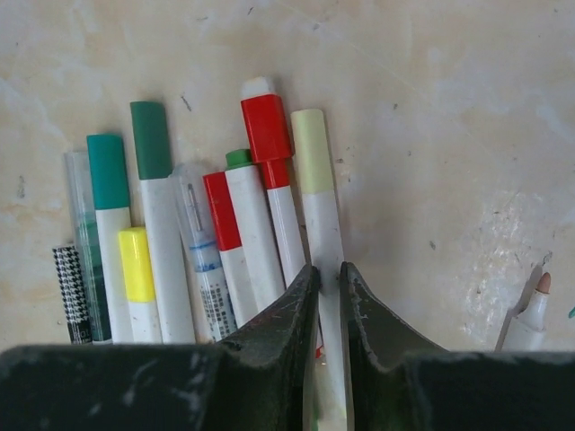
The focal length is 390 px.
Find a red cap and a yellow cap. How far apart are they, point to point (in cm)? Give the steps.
Red cap: pixel (215, 180), depth ~ 14.9 cm
Yellow cap: pixel (132, 237), depth ~ 15.7 cm
Gap in the image plane ~ 4.3 cm
Depth gap = 15.7 - 14.9 = 0.8 cm
Distance = sqrt(gap in the image plane**2 + depth gap**2) = sqrt(4.3**2 + 0.8**2) = 4.4 cm
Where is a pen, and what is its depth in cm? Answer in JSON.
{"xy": [148, 111], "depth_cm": 15.2}
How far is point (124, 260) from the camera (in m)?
0.160
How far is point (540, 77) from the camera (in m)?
0.134
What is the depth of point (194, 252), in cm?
15.6
